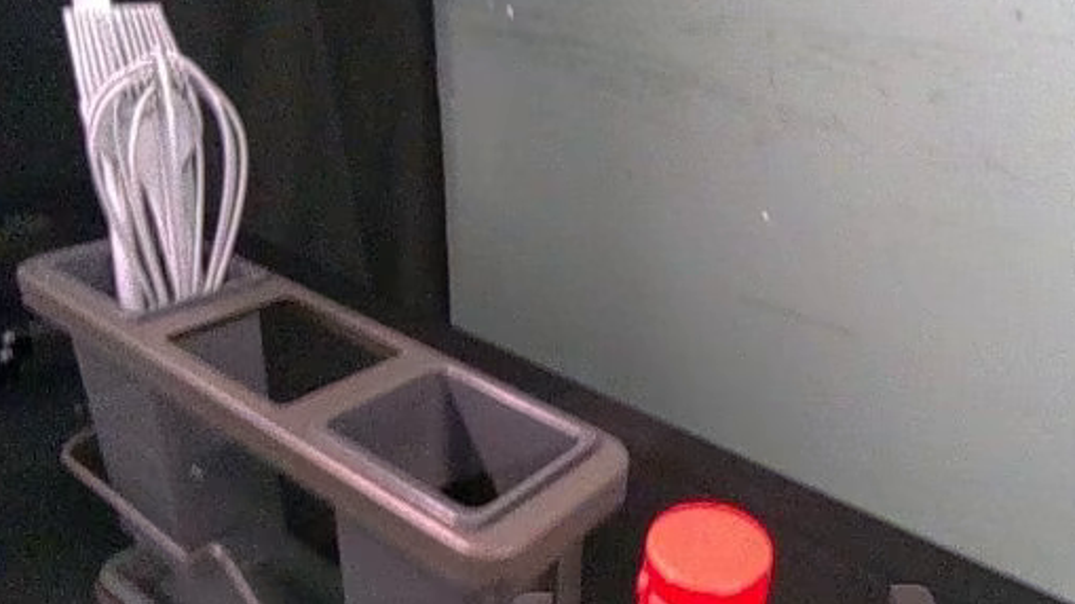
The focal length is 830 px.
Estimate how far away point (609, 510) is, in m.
0.227
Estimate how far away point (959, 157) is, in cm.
67.7
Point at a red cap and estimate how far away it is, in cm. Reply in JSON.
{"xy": [708, 579], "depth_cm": 17.8}
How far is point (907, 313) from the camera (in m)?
0.748
